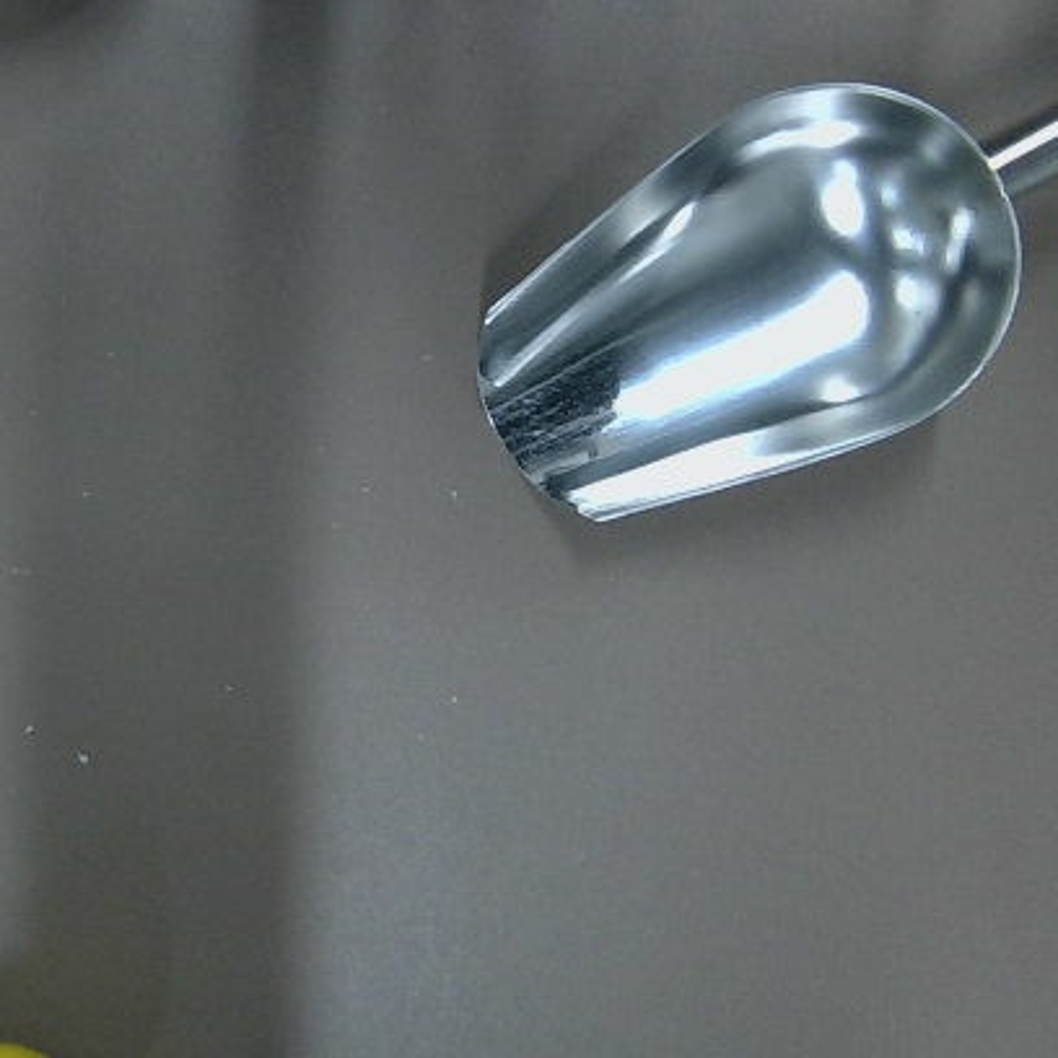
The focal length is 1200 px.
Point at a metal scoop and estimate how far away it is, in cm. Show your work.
Pixel: (805, 281)
Edge pixels: (789, 92), (901, 429)
Size in the image = sqrt((901 - 789)^2 + (429 - 92)^2) = 355 px
True size: about 9.5 cm
Distance = focal length * true size / size in the image = 1200 * 9.5 / 355 = 32.1 cm
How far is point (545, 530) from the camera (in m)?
0.362
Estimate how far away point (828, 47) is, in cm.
35.4
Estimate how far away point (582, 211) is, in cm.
36.0
